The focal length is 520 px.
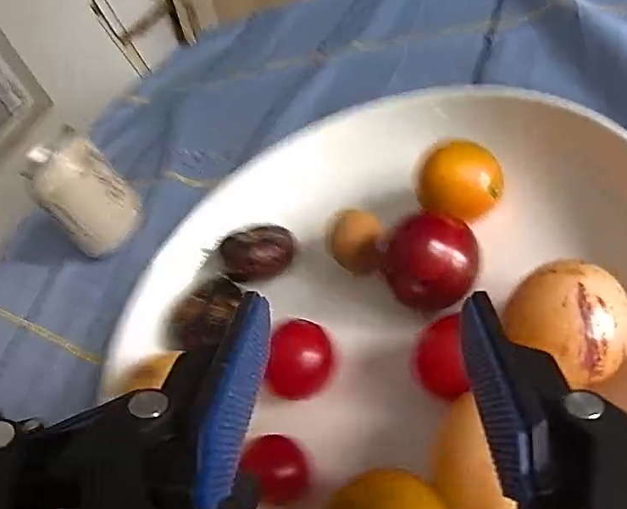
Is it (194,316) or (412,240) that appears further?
(194,316)

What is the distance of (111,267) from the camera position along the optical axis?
366 millimetres

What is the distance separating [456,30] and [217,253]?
25.9 centimetres

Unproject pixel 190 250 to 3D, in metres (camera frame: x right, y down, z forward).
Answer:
(-0.067, -0.001, 0.277)

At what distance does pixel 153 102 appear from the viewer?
0.555 meters

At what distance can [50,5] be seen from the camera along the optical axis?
3.861ft

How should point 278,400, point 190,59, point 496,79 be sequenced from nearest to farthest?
1. point 278,400
2. point 496,79
3. point 190,59

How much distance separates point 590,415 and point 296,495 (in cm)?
13.1

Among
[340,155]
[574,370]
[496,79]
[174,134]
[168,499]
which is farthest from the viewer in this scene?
[174,134]

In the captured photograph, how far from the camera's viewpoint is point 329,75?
40.4 centimetres

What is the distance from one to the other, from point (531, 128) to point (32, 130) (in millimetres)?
1311

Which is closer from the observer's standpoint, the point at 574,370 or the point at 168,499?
the point at 168,499

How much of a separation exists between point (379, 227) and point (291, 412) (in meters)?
0.089

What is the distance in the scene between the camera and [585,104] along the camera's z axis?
0.247 metres

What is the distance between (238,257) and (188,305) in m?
0.034

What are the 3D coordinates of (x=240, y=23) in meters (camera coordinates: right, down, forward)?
(-0.100, -0.297, 0.624)

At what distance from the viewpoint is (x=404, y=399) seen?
190mm

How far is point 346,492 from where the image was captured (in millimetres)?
146

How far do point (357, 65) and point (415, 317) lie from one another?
25.6 cm

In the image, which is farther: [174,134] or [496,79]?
[174,134]

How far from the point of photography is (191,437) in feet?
0.254

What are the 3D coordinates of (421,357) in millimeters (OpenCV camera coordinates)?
(36, 36, 172)

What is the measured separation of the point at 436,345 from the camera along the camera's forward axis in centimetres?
16.8
